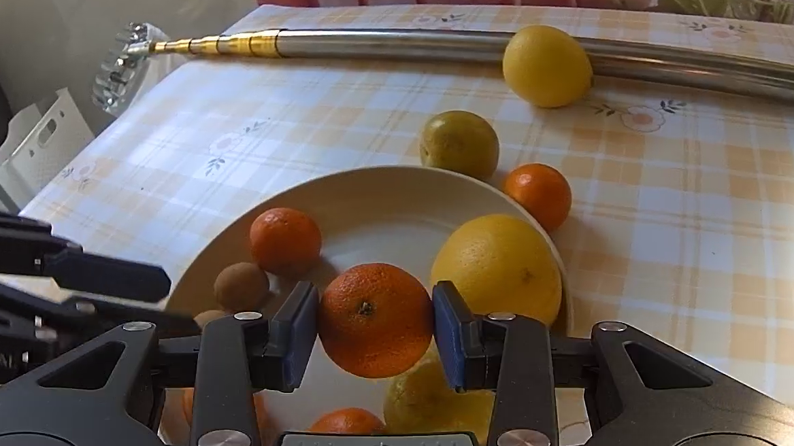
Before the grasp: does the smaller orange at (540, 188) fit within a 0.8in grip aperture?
No
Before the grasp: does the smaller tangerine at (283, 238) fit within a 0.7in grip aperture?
No
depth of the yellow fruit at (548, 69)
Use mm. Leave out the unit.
311
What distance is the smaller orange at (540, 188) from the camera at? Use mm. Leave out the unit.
243
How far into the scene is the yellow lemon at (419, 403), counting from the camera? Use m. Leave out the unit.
0.159
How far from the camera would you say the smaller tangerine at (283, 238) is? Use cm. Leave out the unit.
25.3
